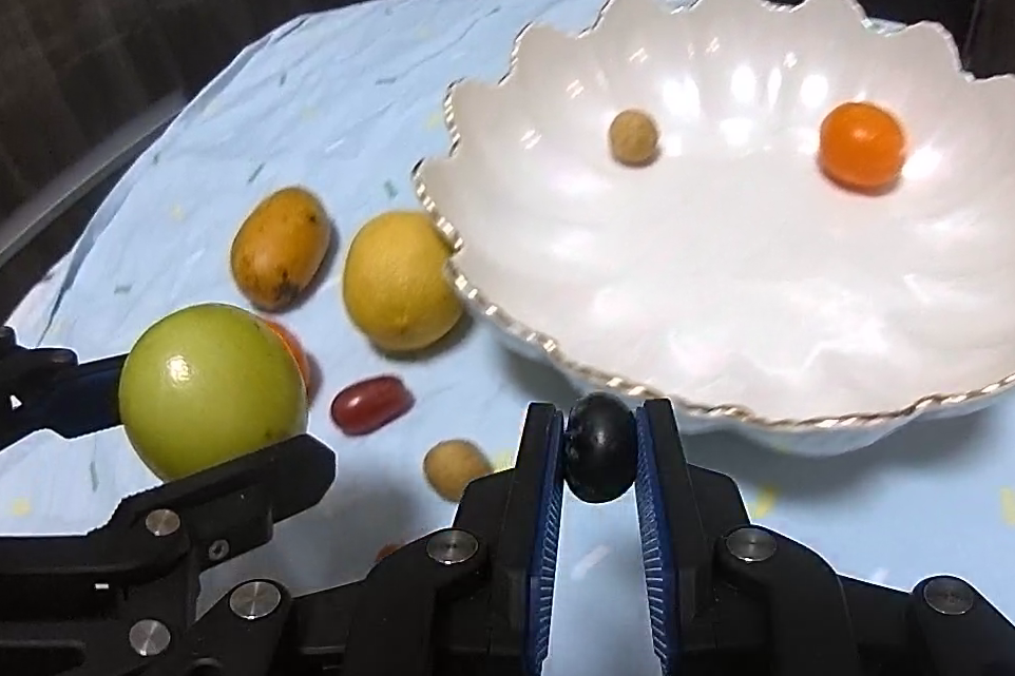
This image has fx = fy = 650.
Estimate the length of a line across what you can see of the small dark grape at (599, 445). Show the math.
Actual size: about 2.0 cm
Edges: (599, 394), (599, 503)
Apparent size = 503 - 394 = 109 px
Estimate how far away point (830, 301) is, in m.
0.27
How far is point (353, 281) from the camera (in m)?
0.25
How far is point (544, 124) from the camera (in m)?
0.33
